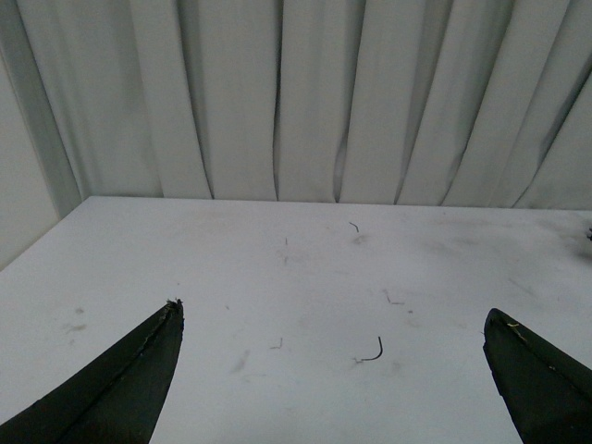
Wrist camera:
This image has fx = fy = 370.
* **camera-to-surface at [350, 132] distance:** 61 centimetres.
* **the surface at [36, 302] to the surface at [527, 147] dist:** 77 centimetres.
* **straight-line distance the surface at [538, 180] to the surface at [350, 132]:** 36 centimetres.
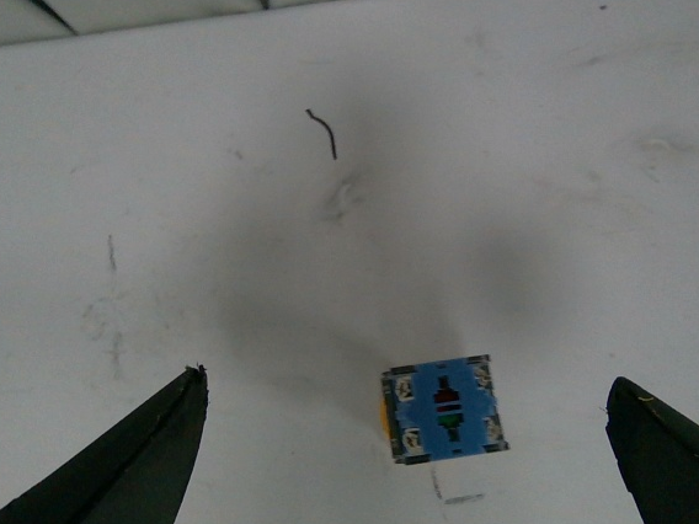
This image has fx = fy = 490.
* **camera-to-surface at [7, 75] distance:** 28 centimetres.
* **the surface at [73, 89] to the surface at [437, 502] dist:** 29 centimetres.
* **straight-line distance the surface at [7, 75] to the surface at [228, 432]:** 24 centimetres.
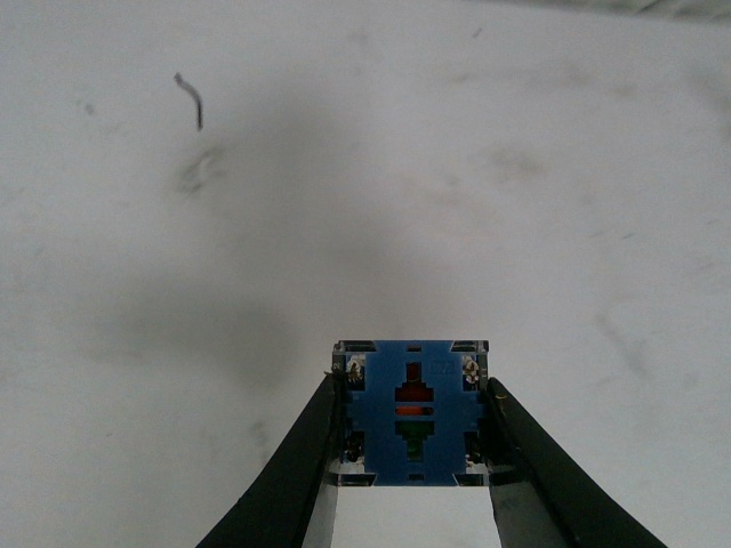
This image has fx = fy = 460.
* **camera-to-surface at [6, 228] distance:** 19 centimetres.
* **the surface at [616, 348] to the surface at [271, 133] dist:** 21 centimetres.
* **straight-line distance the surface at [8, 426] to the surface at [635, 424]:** 28 centimetres.
